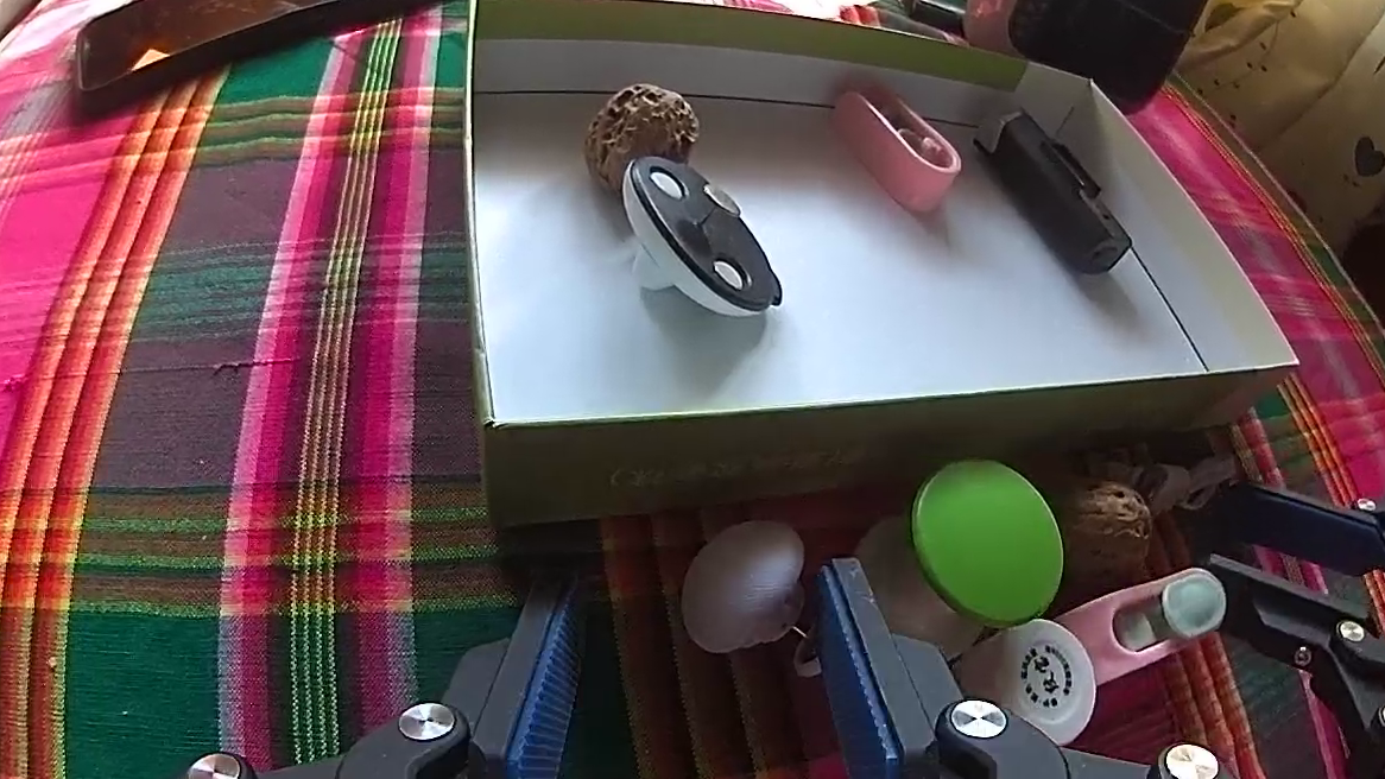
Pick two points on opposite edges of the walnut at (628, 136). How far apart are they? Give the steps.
Real size ≈ 3.0 cm
Endpoints: (586, 158), (690, 106)
Apparent size = √((690 - 586)² + (158 - 106)²) = 116 px
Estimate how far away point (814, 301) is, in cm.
18.6
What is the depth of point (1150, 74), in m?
0.287
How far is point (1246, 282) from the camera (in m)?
0.194
